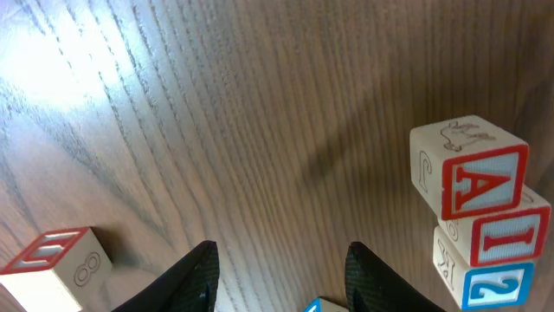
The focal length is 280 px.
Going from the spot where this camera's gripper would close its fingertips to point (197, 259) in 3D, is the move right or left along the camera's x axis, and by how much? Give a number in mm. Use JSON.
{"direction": "left", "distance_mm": 22}

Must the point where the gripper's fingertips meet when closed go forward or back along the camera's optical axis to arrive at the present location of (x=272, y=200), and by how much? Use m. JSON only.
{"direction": "forward", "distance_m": 0.050}

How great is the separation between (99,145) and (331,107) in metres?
0.110

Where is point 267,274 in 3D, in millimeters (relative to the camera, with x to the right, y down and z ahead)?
(-7, 72, 172)

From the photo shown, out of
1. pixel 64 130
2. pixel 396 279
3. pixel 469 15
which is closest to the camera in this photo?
pixel 396 279

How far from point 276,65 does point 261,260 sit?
0.112 metres

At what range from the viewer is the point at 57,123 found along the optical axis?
0.421 ft

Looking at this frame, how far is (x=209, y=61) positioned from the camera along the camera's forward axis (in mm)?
114

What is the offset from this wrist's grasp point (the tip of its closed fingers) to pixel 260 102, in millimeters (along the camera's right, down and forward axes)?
(-7, -57, 27)

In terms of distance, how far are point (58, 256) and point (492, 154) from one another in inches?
7.71

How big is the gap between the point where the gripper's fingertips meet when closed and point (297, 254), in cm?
7.3

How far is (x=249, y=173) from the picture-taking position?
0.138m

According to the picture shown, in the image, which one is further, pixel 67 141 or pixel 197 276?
pixel 67 141

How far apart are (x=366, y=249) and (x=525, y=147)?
0.224 ft

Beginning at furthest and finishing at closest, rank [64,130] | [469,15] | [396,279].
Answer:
[64,130], [469,15], [396,279]

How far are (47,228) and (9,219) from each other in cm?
2.0

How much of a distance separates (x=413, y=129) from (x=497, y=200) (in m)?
0.042

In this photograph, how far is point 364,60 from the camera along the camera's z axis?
11.3 cm

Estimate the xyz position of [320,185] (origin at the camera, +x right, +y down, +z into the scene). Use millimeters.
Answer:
(21, 14, 141)

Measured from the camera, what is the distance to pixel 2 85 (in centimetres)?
12.1

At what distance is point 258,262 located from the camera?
167mm

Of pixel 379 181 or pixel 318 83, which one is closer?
pixel 318 83

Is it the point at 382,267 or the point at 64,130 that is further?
the point at 64,130

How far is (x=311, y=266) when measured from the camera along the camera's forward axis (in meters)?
0.168

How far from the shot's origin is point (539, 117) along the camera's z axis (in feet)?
0.401

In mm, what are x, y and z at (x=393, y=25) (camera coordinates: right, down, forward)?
(44, -50, 107)

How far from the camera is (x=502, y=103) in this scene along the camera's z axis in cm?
12.0
